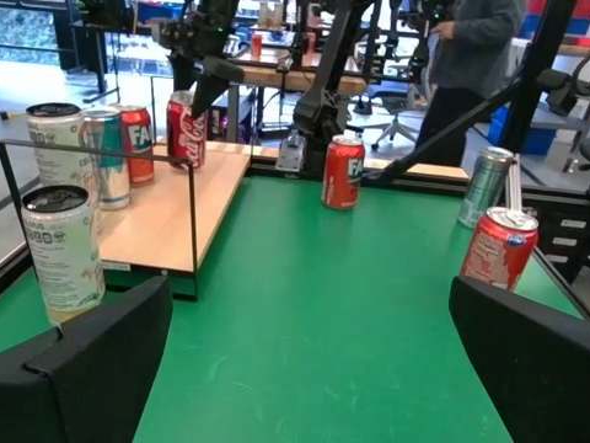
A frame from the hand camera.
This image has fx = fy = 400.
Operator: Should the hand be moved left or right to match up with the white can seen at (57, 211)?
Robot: left
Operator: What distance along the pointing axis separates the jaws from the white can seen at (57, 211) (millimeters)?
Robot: 224 millimeters
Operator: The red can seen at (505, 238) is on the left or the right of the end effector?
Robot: right
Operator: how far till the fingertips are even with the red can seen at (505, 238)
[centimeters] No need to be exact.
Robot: 31 centimeters
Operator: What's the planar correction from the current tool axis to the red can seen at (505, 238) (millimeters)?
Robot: 246 millimeters right; 109 millimeters down
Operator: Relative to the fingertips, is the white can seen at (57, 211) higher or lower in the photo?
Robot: higher
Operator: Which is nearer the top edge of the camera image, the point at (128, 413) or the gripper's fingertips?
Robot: the gripper's fingertips
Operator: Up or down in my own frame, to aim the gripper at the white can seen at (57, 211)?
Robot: down
